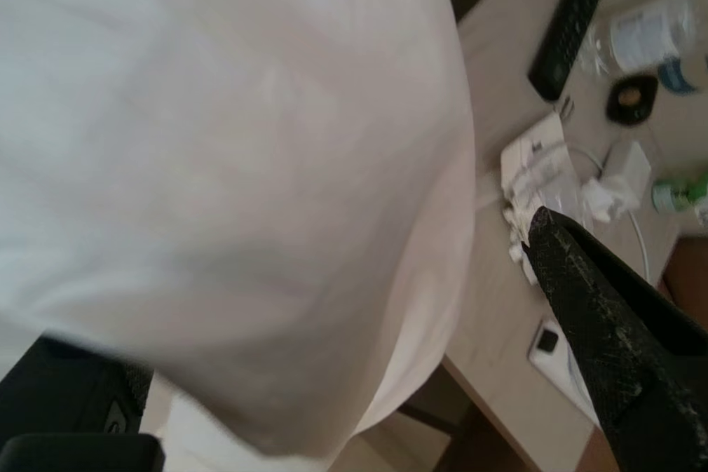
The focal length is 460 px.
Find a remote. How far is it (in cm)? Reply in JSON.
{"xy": [563, 41], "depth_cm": 50.2}
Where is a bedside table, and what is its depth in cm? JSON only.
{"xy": [510, 321], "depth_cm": 47.2}
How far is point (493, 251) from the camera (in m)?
0.461
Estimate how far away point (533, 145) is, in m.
0.476
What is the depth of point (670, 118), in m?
0.619
